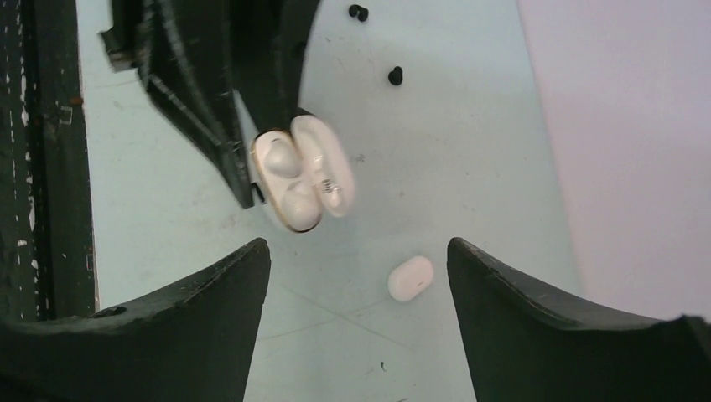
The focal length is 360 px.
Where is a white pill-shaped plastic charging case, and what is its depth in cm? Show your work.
Position in the image: (307, 184)
Endpoints: (283, 130), (322, 212)
Apparent size = √((322 - 283)² + (212 - 130)²) = 91 px
Actual size ≈ 4.5 cm
Depth = focal length · actual size / apparent size = 360 · 4.5 / 91 = 17.8 cm
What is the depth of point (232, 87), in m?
0.155
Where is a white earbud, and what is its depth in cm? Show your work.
Position in the image: (282, 161)
Endpoints: (268, 152), (301, 165)
Apparent size = √((301 - 268)² + (165 - 152)²) = 35 px
Actual size ≈ 1.6 cm
Depth = focal length · actual size / apparent size = 360 · 1.6 / 35 = 16.5 cm
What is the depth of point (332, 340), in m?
0.374
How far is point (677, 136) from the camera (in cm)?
52.3
